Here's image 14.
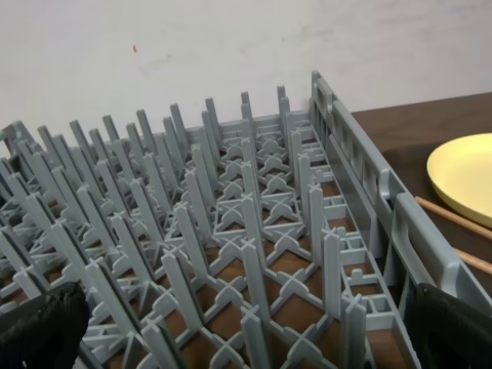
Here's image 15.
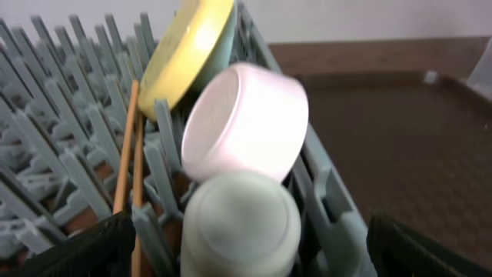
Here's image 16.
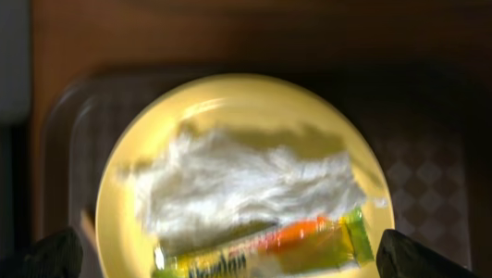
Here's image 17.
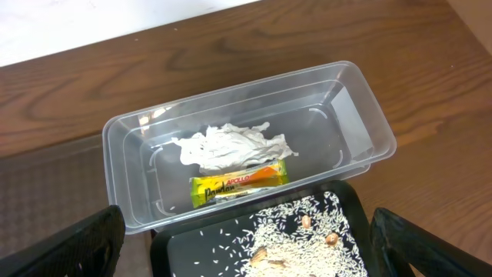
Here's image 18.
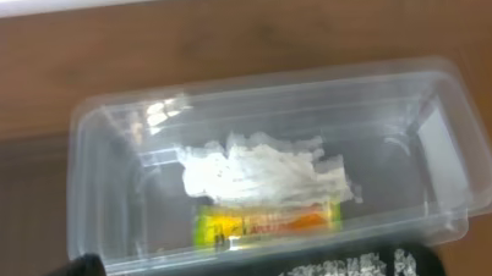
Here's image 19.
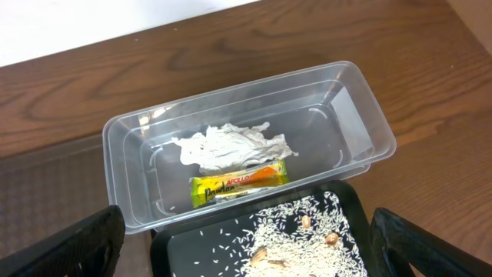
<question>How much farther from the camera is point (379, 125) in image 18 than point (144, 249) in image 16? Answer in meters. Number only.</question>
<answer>0.203</answer>
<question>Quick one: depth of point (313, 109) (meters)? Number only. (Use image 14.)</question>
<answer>0.494</answer>
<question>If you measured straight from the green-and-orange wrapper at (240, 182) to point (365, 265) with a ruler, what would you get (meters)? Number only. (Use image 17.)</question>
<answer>0.266</answer>
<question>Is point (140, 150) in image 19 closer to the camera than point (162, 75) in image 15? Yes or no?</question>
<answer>No.</answer>
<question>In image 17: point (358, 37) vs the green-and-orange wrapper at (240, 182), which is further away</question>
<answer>point (358, 37)</answer>
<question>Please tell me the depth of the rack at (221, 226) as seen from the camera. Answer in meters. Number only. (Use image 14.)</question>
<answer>0.366</answer>
